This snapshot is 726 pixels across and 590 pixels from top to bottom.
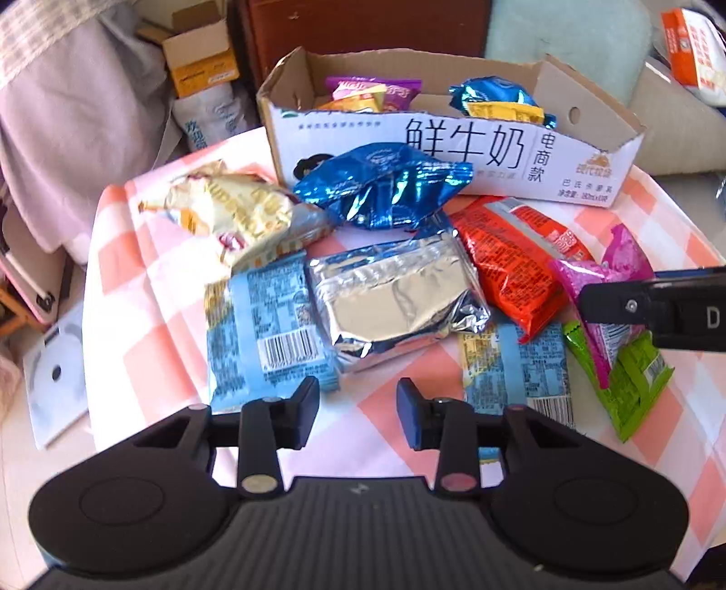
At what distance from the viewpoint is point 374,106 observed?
0.216 metres

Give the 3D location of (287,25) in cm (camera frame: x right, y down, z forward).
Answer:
(-10.7, -42.1, 37.1)

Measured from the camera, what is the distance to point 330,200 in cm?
17.0

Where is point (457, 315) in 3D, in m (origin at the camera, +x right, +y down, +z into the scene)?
(0.048, 0.005, 0.160)

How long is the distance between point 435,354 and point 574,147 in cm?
17.6

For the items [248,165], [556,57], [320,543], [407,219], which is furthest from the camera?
[556,57]

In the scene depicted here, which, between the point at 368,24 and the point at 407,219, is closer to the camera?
the point at 407,219

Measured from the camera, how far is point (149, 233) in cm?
23.2

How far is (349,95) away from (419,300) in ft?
0.619

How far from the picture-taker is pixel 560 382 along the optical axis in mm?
145

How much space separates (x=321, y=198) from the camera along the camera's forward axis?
169 millimetres

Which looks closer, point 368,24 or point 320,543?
point 320,543

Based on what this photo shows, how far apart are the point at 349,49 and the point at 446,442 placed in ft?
1.909

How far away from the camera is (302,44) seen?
0.409m

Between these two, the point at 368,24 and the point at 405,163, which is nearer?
the point at 405,163

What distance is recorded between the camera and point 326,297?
6.55 inches

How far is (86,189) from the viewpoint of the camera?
418mm

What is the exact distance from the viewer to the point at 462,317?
0.160 meters

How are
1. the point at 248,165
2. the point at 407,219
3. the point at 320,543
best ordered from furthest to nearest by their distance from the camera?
1. the point at 248,165
2. the point at 407,219
3. the point at 320,543

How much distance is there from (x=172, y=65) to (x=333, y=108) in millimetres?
471

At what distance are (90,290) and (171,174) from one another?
13.7 centimetres

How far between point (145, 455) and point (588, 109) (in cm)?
38.0

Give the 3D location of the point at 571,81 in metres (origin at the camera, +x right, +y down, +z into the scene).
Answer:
(0.215, -0.226, 0.234)
